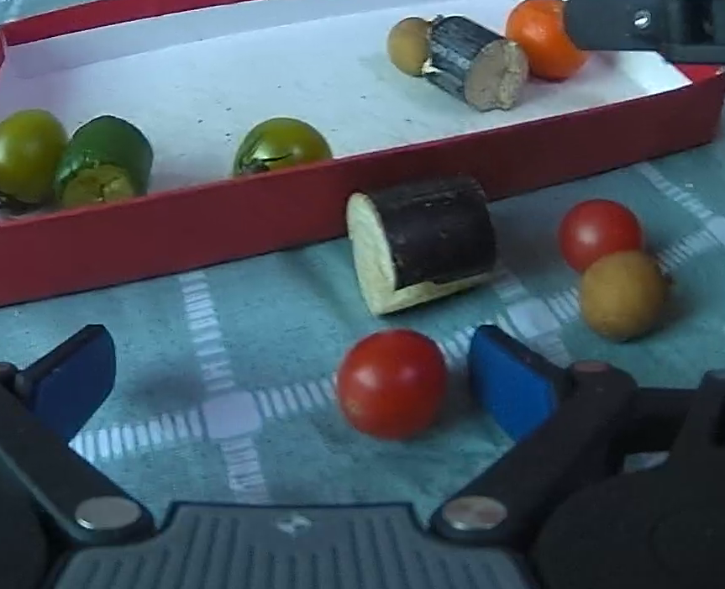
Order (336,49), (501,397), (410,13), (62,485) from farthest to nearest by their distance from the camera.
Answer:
1. (410,13)
2. (336,49)
3. (501,397)
4. (62,485)

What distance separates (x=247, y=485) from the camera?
14.0 cm

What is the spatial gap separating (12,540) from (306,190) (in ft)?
0.461

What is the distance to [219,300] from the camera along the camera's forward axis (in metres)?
0.185

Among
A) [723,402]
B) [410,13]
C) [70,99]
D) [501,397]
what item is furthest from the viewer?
[410,13]

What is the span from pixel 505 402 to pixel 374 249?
0.066m

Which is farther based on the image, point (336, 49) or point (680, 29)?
point (336, 49)

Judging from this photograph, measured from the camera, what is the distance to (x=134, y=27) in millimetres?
297

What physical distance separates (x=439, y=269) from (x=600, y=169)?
0.100 meters

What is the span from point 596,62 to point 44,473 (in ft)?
1.029

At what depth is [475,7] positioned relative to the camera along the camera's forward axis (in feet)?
1.123

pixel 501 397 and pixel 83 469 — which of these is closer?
pixel 83 469

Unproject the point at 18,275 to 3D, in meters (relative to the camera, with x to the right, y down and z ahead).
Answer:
(-0.103, -0.003, 0.169)

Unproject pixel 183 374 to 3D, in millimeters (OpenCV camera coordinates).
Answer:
(-48, 23, 165)

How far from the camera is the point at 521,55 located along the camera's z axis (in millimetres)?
248

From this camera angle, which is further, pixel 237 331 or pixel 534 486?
pixel 237 331

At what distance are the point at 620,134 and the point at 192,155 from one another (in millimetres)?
166

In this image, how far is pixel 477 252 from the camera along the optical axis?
170 millimetres

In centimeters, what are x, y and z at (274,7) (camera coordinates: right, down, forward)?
(-4.7, -15.7, 31.7)

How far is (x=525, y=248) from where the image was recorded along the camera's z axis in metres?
0.200

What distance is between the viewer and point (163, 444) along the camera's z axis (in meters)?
0.148

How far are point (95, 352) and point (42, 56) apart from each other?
0.239 metres

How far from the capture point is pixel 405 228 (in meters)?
0.163
